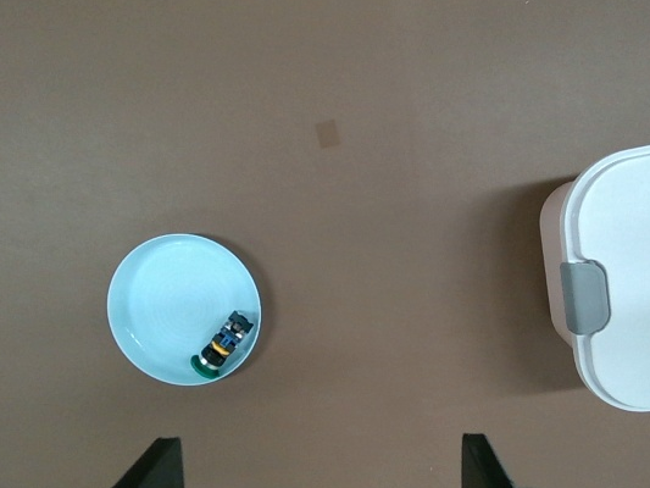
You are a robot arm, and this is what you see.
The distance between the lens and the green cap at (222, 347) is 21.6 in.
Looking through the camera, the light blue plate at (156, 303) is about 23.1 in away.
Seen from the camera, the white lidded container at (644, 249) lies at a depth of 15.1 in.
Looking through the camera, point (372, 287) is about 22.2 in away.
The camera depth at point (176, 375) is 23.0 in.
The Euclidean distance from the white lidded container at (644, 249) to point (227, 237) measures 17.0 in.
Looking through the camera, point (506, 348) is about 21.9 in away.
